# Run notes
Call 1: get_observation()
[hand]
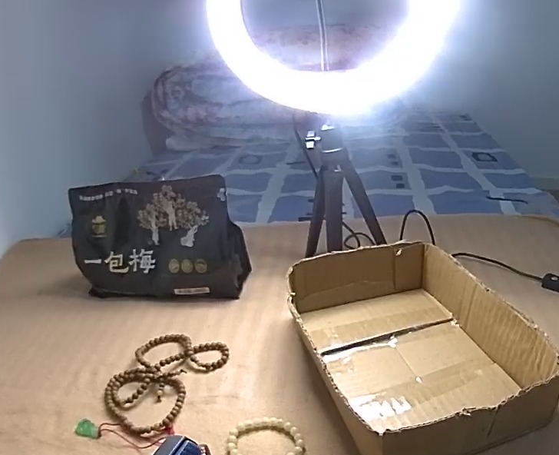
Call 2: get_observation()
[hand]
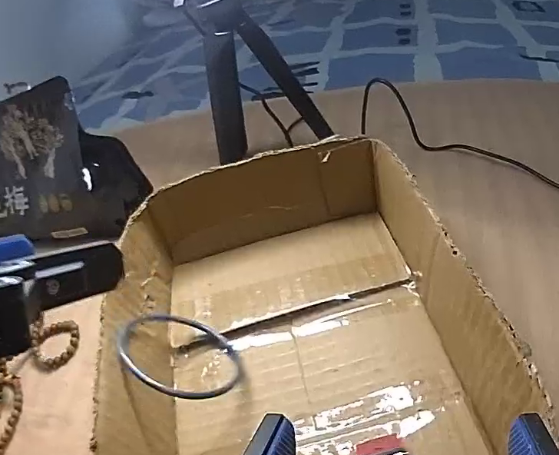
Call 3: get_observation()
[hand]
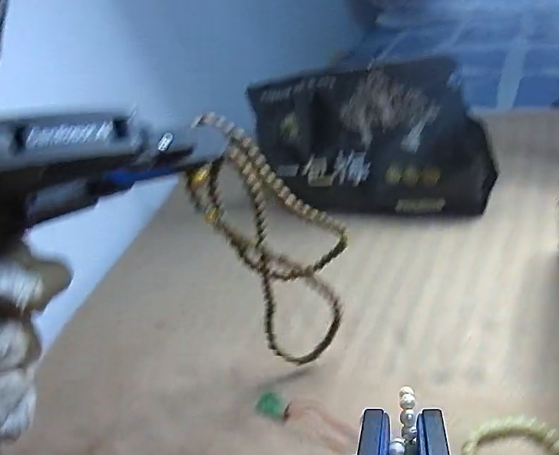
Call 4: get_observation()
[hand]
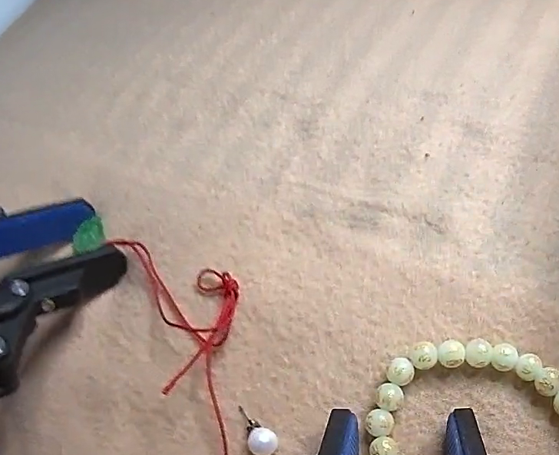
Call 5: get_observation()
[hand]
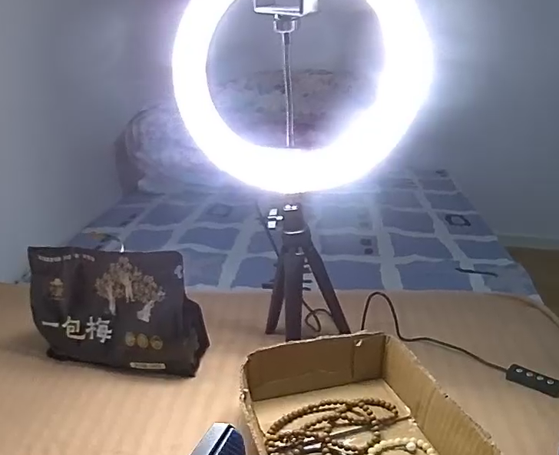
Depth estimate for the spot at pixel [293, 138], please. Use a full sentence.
In camera coordinates, the spot at pixel [293, 138] has a depth of 47.6 cm.
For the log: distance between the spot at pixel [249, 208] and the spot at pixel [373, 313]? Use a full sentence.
Taking depth into account, the spot at pixel [249, 208] and the spot at pixel [373, 313] are 58.5 cm apart.
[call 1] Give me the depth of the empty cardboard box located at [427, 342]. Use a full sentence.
The empty cardboard box located at [427, 342] sits 43.8 cm from the camera.
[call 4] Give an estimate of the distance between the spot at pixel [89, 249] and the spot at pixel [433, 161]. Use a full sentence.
A string stretched from the spot at pixel [89, 249] to the spot at pixel [433, 161] would measure 14.3 cm.
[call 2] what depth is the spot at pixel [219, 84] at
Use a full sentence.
Relative to the camera, the spot at pixel [219, 84] sits at a depth of 32.3 cm.
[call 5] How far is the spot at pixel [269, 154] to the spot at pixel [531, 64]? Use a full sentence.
The vector from the spot at pixel [269, 154] to the spot at pixel [531, 64] has a length of 147.8 cm.
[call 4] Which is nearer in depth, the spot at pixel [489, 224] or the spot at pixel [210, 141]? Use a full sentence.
Of the spot at pixel [489, 224] and the spot at pixel [210, 141], the one in front from the camera's view is the spot at pixel [489, 224].
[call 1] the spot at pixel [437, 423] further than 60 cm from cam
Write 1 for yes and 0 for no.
0
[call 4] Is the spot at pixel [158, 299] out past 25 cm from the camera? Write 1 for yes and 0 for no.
0
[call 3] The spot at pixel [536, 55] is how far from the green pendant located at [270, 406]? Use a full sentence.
Between the green pendant located at [270, 406] and the spot at pixel [536, 55], the distance is 70.9 cm.
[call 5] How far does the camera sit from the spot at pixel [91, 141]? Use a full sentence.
Looking through the camera, the spot at pixel [91, 141] is about 116.3 cm away.
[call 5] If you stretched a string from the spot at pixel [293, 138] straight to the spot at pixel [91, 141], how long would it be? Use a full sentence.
From the spot at pixel [293, 138] to the spot at pixel [91, 141] it is 86.8 cm.
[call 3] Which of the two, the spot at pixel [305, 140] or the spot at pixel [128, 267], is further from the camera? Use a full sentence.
Comparing how far the spot at pixel [305, 140] and the spot at pixel [128, 267] are from the camera, the farther is the spot at pixel [128, 267].
